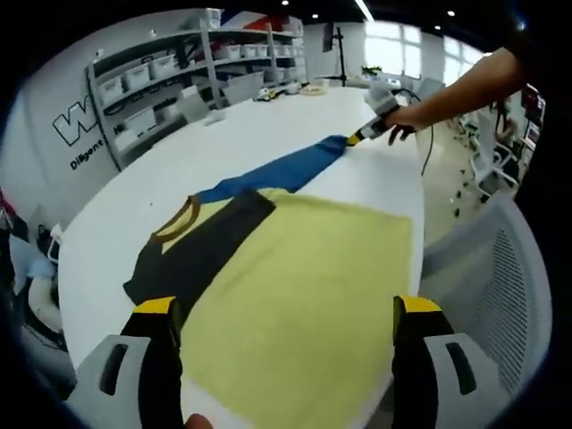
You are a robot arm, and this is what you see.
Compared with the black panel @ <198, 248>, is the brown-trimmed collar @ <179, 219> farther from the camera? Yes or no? yes
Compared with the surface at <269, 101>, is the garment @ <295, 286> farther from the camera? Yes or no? no
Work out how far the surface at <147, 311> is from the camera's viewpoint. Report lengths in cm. 6.9 cm
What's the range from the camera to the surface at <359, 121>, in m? 0.674 m
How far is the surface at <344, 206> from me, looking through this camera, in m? 0.330 m
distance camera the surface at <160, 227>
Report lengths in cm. 33.9 cm
